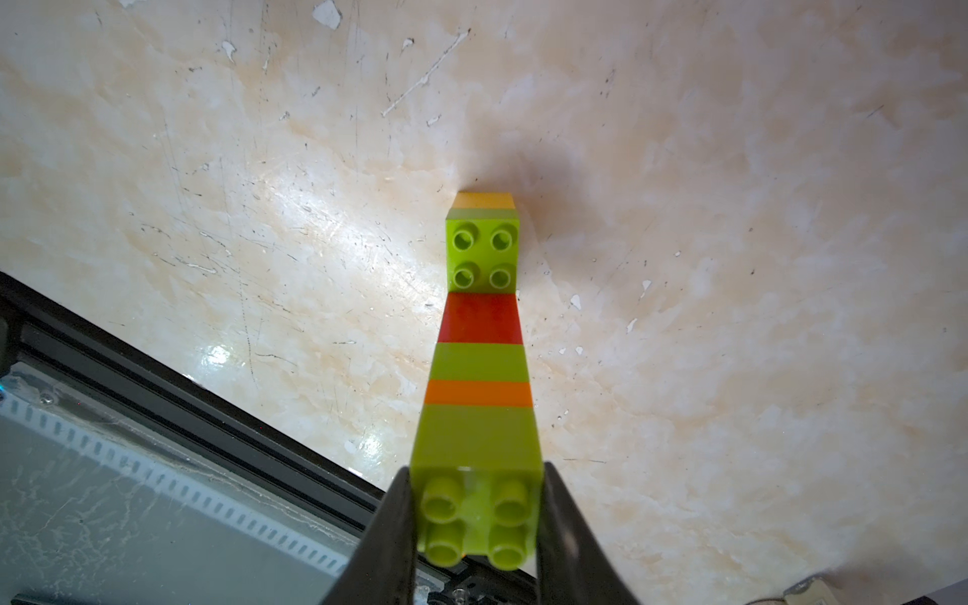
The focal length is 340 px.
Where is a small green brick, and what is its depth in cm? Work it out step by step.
Location: (462, 360)
Edges: (432, 361), (525, 363)
Size in the image = √((525 − 432)² + (363 − 361)²) = 93 px
Physical size ≈ 3.1 cm
Distance from the camera = focal length × physical size ÷ size in the image = 340 × 3.1 ÷ 93 = 11.3 cm
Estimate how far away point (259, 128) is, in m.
0.188
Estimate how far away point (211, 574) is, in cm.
36.2
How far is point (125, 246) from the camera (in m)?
0.221
